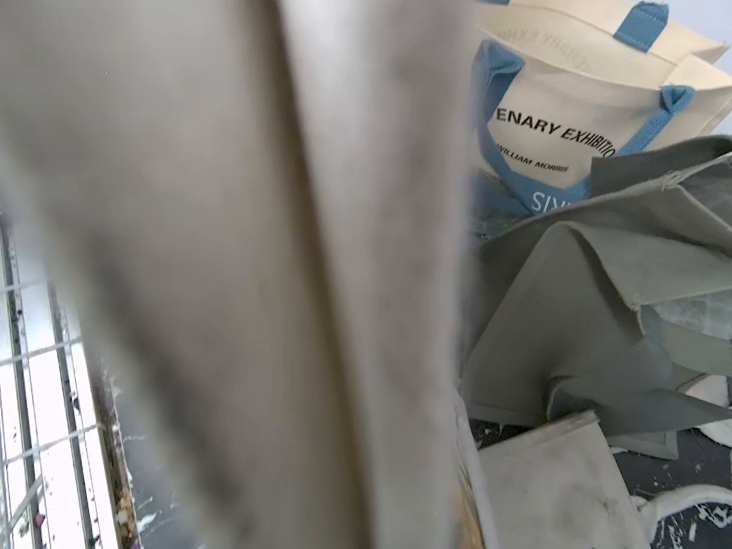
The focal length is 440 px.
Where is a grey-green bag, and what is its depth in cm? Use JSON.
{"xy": [656, 286], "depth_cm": 27.5}
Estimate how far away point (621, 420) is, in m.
0.41
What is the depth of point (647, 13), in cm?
42.1
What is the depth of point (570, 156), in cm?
41.4
